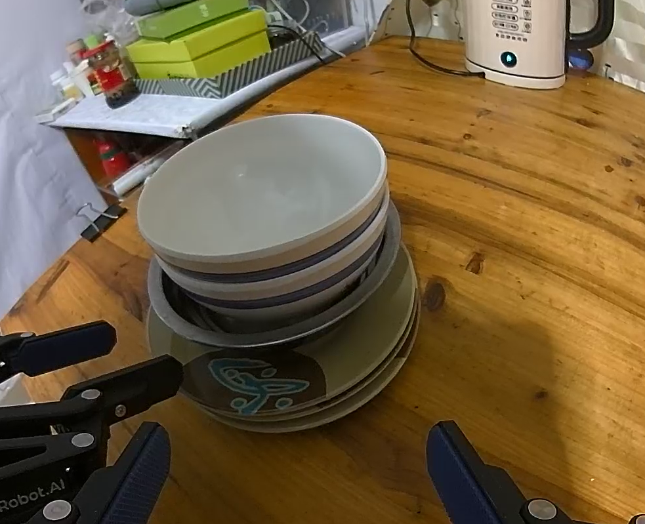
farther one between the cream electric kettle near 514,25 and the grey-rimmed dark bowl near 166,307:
The cream electric kettle.
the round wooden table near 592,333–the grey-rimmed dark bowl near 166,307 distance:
23.4 cm.
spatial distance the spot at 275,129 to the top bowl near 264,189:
3.6 cm.
